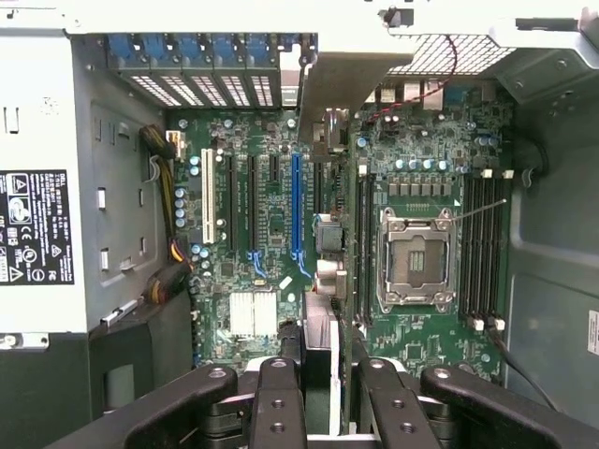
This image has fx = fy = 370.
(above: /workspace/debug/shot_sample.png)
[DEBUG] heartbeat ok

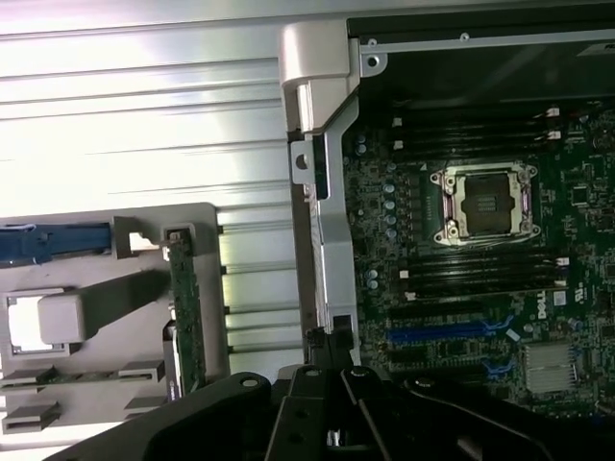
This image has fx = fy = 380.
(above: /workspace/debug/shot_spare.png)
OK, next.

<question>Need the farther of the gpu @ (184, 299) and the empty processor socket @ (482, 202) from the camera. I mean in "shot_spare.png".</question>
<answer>empty processor socket</answer>
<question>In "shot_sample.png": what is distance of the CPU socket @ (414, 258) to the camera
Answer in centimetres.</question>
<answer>35.6</answer>
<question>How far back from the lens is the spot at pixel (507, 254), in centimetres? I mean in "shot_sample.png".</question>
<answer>36.1</answer>
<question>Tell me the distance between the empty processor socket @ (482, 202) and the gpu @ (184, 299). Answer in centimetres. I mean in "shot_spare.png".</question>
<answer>28.1</answer>
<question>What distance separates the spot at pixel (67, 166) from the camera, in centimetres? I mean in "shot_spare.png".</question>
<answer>36.8</answer>
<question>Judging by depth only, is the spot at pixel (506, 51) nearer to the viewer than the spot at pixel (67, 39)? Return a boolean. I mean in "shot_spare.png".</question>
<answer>true</answer>
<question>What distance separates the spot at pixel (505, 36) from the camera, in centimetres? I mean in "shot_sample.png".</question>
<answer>21.2</answer>
